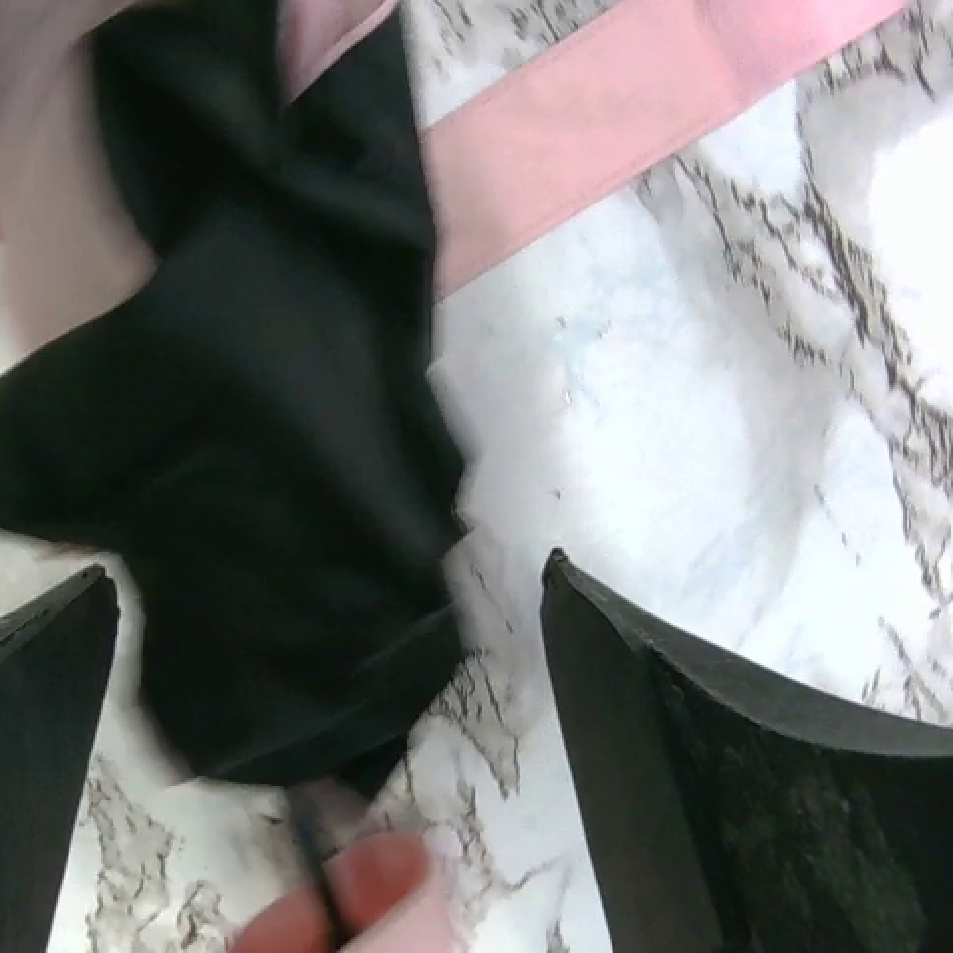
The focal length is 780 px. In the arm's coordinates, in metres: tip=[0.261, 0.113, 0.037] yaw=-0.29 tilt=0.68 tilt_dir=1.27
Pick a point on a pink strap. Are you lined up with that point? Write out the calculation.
Pink strap: pixel (658, 74)
Going straight down, the gripper lands at: (329, 583)
Gap right in the image ≈ 0.066 m
Gap up in the image ≈ 0.097 m
Image right, in the arm's axes = (cos(yaw), sin(yaw)) = (cos(-0.29), sin(-0.29)) = (0.958, -0.286)
Image up, in the arm's axes = (-sin(yaw), cos(yaw)) = (0.286, 0.958)
Move = gap right × image right + gap up × image up = 0.066 × (0.958, -0.286) + 0.097 × (0.286, 0.958) = (0.091, 0.074) m
Goal = tip + move = (0.261, 0.113) + (0.091, 0.074) = (0.352, 0.187) m
Distance to move = √(0.091² + 0.074²) = 0.117 m
Lined up (within 0.02 m)? 0.117 ≥ 0.02, so no
